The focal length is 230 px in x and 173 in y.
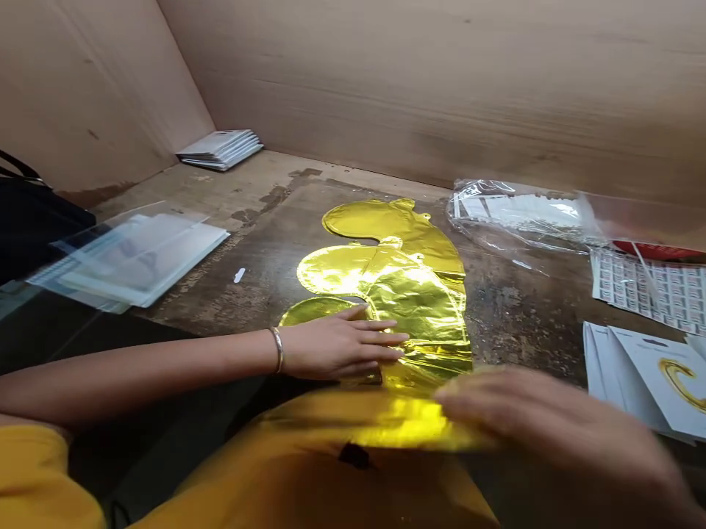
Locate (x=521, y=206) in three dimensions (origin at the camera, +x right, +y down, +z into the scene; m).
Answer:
(0.373, -0.169, 0.513)

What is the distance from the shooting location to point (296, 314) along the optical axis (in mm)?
334

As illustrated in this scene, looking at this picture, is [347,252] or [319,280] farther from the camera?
[347,252]

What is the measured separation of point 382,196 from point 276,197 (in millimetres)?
233

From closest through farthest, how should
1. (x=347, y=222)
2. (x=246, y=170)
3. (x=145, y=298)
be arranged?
(x=145, y=298) < (x=347, y=222) < (x=246, y=170)

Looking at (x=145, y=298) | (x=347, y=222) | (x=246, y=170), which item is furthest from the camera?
(x=246, y=170)

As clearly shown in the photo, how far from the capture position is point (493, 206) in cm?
53.3

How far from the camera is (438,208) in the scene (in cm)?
52.7

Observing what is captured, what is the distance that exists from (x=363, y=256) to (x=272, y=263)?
157mm

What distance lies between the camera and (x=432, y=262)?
400 mm

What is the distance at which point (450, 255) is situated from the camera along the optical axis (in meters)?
0.414

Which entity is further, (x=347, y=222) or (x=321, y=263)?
(x=347, y=222)

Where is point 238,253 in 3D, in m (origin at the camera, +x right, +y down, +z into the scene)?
(-0.198, -0.025, 0.403)

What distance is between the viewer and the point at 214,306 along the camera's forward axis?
1.114ft

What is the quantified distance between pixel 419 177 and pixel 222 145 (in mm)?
472

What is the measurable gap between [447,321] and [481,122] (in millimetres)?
487

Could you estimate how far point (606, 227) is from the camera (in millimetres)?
502

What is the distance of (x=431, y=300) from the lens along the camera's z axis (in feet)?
1.179

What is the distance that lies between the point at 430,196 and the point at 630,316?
462 mm

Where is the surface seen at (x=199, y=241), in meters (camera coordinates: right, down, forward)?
(-0.253, -0.051, 0.384)

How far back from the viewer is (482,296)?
0.382 m

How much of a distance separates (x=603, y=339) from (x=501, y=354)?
0.161 m

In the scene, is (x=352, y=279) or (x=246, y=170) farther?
(x=246, y=170)
